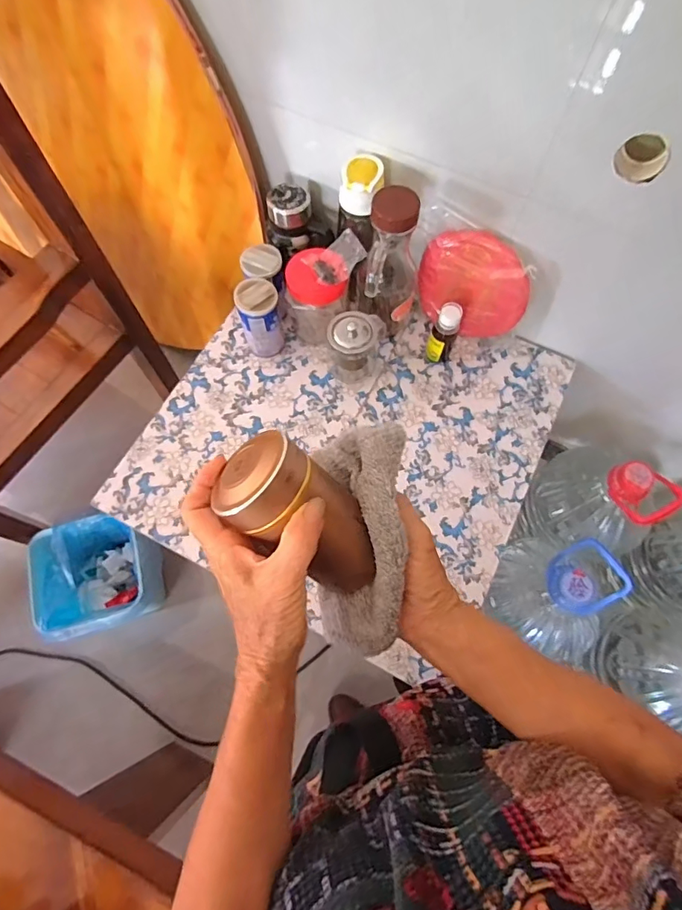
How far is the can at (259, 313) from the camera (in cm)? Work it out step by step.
Edge pixels: (253, 278), (265, 358)
Actual size ≈ 13.0 cm
Size in the image = √((265 − 253)² + (358 − 278)²) = 81 px
Focal length ≈ 490 px
Distance = focal length × actual size ÷ size in the image = 490 × 13.0 ÷ 81 = 78.6 cm
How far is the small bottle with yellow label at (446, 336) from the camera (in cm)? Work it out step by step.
Edge pixels: (455, 303), (431, 363)
Actual size ≈ 10.4 cm
Size in the image = √((455 − 431)² + (363 − 303)²) = 65 px
Distance = focal length × actual size ÷ size in the image = 490 × 10.4 ÷ 65 = 78.4 cm
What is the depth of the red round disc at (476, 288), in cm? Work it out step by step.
Edge pixels: (417, 282), (531, 282)
Actual size ≈ 18.1 cm
Size in the image = 531 − 417 = 114 px
Distance = focal length × actual size ÷ size in the image = 490 × 18.1 ÷ 114 = 77.8 cm
